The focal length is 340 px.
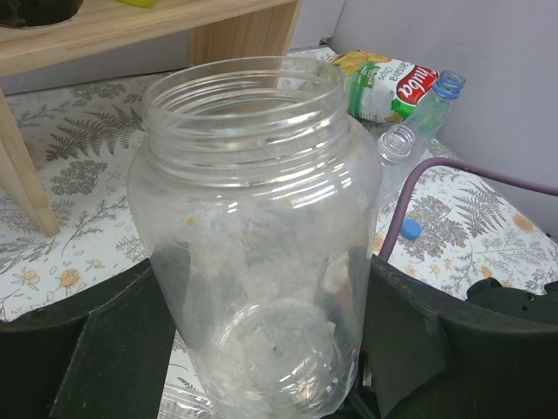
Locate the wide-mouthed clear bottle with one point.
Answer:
(254,227)

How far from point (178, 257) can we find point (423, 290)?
2.62 inches

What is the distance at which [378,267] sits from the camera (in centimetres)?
11.5

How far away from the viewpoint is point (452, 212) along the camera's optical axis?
587 millimetres

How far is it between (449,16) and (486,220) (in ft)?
1.32

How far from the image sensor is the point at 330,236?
0.267 feet

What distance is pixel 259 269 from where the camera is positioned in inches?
3.22

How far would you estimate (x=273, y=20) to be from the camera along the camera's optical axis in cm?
49.4

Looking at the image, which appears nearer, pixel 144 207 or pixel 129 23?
pixel 144 207

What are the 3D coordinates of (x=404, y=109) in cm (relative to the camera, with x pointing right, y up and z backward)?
(22.5, 17.4, -57.6)

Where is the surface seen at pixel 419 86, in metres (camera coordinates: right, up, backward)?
(0.254, 0.216, -0.584)

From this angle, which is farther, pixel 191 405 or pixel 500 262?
pixel 500 262

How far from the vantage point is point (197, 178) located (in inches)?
2.90

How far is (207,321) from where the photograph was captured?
3.79 inches

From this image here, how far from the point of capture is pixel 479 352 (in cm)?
5.7

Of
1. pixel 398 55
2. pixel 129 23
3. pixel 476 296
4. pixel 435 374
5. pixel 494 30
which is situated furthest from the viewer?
pixel 398 55

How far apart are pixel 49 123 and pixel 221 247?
52.6 cm

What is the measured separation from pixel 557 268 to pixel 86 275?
28.02 inches
